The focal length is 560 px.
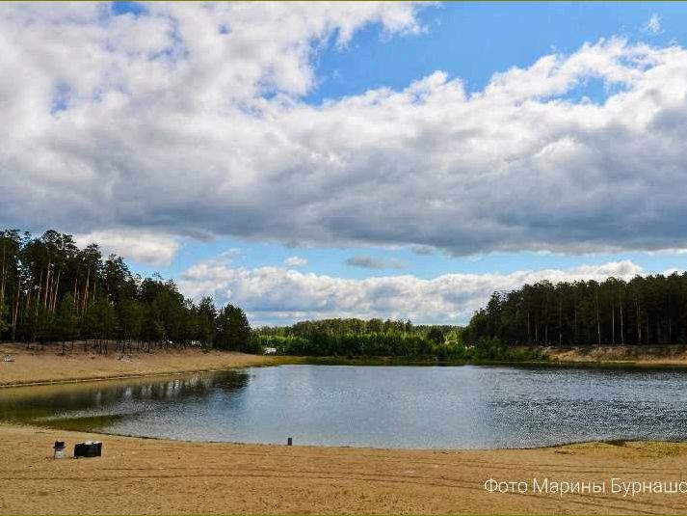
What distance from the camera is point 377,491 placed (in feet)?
66.6

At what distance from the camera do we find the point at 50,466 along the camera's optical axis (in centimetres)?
2368

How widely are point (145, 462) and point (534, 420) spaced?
103 ft

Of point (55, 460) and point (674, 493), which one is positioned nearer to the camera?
point (674, 493)

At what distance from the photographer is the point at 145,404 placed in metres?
55.3

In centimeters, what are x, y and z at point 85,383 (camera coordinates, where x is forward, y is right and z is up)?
(7779, -3541, -1717)

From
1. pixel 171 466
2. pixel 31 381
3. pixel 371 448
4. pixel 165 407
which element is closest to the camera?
pixel 171 466

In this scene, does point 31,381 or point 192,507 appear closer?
point 192,507

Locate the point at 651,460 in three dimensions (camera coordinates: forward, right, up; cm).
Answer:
(2658, 1478, -969)

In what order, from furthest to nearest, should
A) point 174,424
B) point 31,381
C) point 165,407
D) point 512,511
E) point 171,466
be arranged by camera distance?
point 31,381 > point 165,407 > point 174,424 > point 171,466 > point 512,511

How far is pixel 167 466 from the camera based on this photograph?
24.2 m

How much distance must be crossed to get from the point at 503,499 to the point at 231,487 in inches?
383

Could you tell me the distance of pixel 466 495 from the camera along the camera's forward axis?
1991 cm

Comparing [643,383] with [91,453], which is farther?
[643,383]

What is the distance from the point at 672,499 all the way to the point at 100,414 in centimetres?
4280

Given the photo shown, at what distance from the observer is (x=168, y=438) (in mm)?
35783

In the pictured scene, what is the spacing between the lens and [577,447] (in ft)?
103

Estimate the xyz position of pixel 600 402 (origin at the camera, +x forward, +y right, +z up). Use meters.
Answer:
(56.29, 26.07, -14.63)

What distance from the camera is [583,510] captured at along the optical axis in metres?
17.7

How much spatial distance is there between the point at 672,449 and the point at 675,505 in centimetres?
1341

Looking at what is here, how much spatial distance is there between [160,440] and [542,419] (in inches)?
1171

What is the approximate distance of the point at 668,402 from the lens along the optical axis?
178 feet

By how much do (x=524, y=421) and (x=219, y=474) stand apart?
95.5ft
